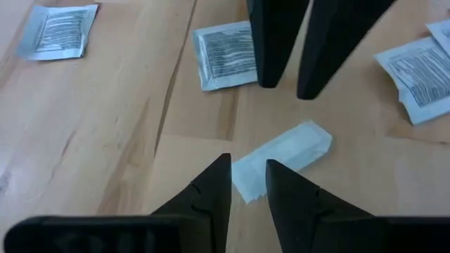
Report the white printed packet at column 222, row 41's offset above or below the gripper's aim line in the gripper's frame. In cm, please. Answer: Up by 5.8cm.
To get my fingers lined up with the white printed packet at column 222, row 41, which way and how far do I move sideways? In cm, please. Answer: Left by 1.4cm.
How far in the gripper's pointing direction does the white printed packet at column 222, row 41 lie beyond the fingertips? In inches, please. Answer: 3.1in.
